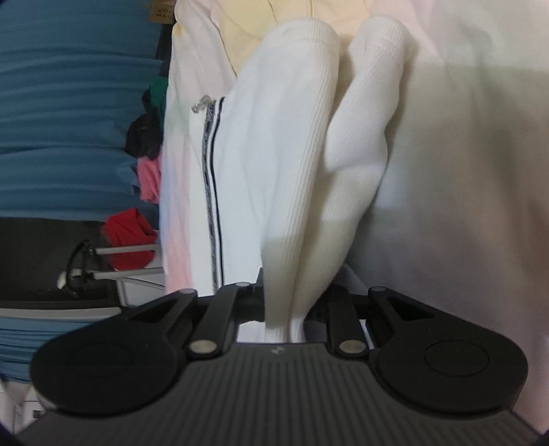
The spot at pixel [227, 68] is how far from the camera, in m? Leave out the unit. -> 0.233
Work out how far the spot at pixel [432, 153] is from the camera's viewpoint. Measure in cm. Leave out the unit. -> 9.5
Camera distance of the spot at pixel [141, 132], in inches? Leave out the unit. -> 41.1
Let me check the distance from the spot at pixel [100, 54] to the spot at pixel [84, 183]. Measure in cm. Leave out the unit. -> 75.1
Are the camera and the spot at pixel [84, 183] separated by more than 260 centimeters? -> Nope
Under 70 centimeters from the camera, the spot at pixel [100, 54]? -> Nope
